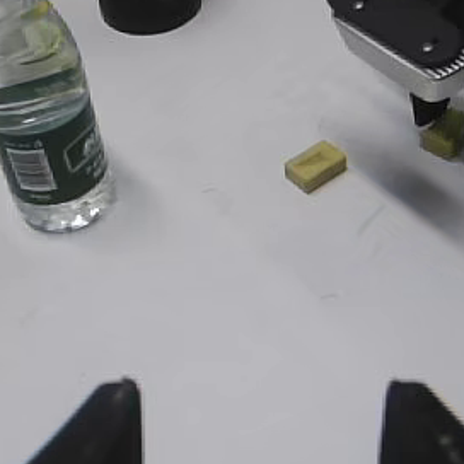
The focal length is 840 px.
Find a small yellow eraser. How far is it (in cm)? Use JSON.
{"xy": [319, 162], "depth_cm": 49.4}
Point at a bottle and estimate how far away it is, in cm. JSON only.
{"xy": [28, 84], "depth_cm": 41.4}
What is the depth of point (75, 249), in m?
0.478
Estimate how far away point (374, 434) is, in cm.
38.5
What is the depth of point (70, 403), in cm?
40.9
